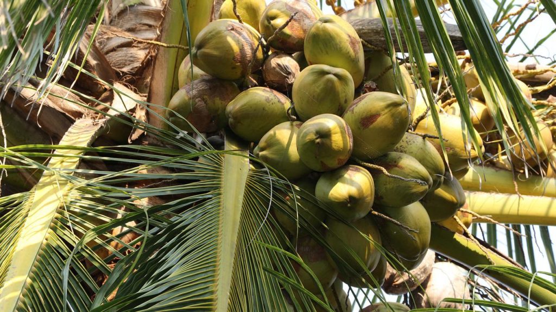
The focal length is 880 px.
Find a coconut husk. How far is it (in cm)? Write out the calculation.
Pixel: (408, 279)
Edge pixels: (384, 290), (434, 262)
Size in the image = sqrt((434 - 384)**2 + (290 - 262)**2) = 57 px
Actual size ~ 19.5 cm
Depth = focal length * actual size / size in the image = 880 * 19.5 / 57 = 301.1 cm
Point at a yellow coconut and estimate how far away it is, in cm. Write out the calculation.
Pixel: (227, 49)
Edge pixels: (193, 48), (261, 51)
Size in the image = sqrt((261 - 193)**2 + (51 - 48)**2) = 68 px
Actual size ~ 20.3 cm
Depth = focal length * actual size / size in the image = 880 * 20.3 / 68 = 262.7 cm
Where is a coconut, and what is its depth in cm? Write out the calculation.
Pixel: (202, 104)
Edge pixels: (168, 120), (237, 88)
Size in the image = sqrt((237 - 168)**2 + (120 - 88)**2) = 76 px
Actual size ~ 22.8 cm
Depth = focal length * actual size / size in the image = 880 * 22.8 / 76 = 264.0 cm
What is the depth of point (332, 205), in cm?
236.9
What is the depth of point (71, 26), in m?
2.066
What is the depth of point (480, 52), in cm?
211.2
